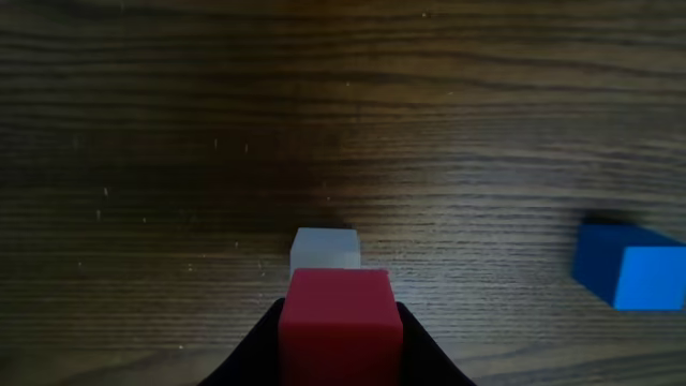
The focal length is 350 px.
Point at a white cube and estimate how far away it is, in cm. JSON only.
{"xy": [324, 250], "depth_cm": 13.0}
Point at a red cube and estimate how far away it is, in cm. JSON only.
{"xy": [341, 321], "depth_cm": 7.4}
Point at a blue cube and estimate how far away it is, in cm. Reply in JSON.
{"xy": [630, 267], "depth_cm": 12.9}
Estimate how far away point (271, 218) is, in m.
0.153
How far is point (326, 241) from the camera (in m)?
0.139
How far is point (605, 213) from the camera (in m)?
0.151
